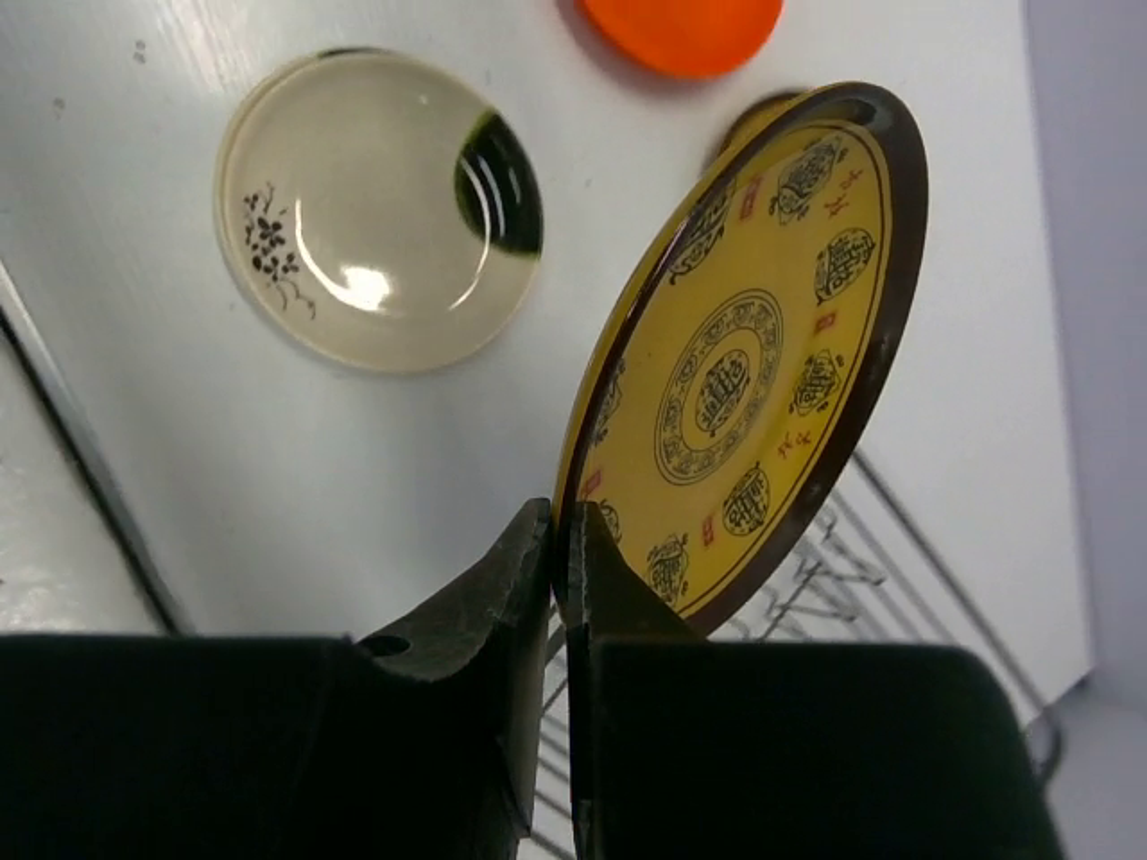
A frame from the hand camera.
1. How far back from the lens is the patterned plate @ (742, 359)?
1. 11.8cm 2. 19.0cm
2
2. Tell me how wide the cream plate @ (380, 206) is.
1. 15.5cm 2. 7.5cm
1
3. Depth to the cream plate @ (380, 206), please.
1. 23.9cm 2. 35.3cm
2
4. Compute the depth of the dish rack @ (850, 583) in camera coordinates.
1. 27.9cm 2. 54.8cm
2
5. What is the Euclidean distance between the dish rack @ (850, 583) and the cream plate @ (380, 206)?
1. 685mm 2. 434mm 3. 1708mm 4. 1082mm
2
